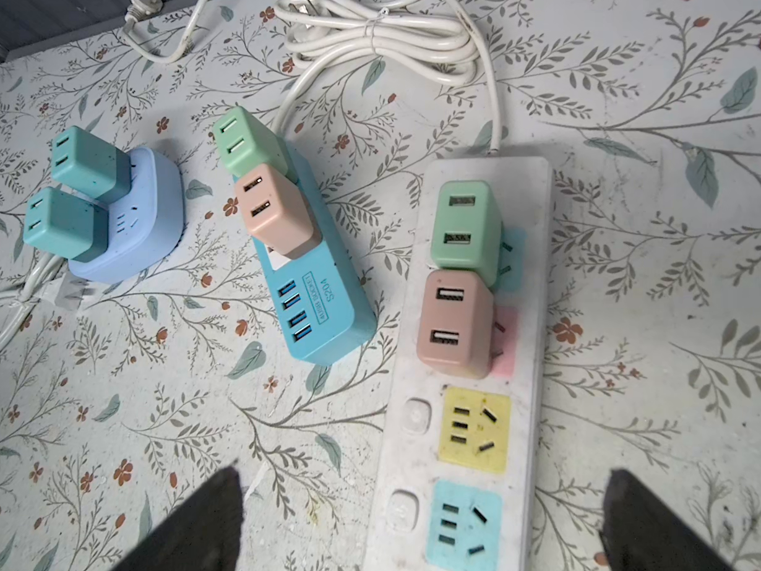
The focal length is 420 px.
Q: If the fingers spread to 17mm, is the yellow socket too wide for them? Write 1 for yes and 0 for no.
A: 1
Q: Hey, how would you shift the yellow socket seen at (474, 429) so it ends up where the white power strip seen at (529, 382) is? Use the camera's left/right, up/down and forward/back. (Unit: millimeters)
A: Right by 27mm, up by 22mm and back by 2mm.
